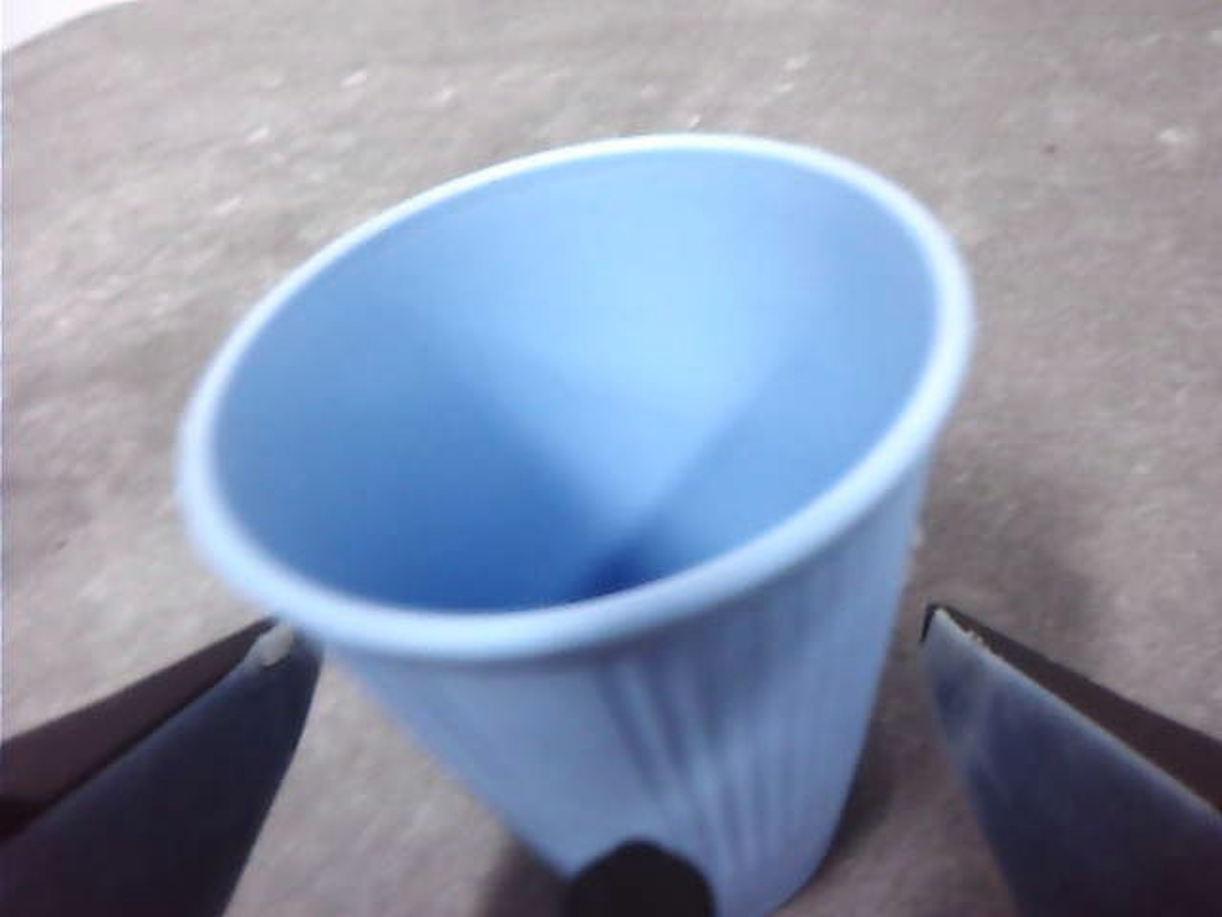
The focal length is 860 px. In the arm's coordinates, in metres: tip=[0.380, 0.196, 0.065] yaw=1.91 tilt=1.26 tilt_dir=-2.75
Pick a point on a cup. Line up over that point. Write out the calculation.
Cup: at (590, 480)
Spot straight below the gripper: (661, 787)
Gap right in the picture: about -0.005 m
Gap up in the picture: about 0.027 m
Picture right, in the arm's axes = (cos(yaw), sin(yaw)) = (cos(1.91), sin(1.91)) = (-0.333, 0.943)
Picture up, in the arm's axes = (-sin(yaw), cos(yaw)) = (-0.943, -0.333)
Move = gap right * picture right + gap up * picture up = -0.005 * (-0.333, 0.943) + 0.027 * (-0.943, -0.333) = (-0.024, -0.014) m
Target = tip + move = (0.380, 0.196) + (-0.024, -0.014) = (0.356, 0.182) m
Length of the move = sqrt((-0.024)^2 + (-0.014)^2) = 0.028 m
Lined up before moving (within 0.02 m)? 0.028 >= 0.02, so no
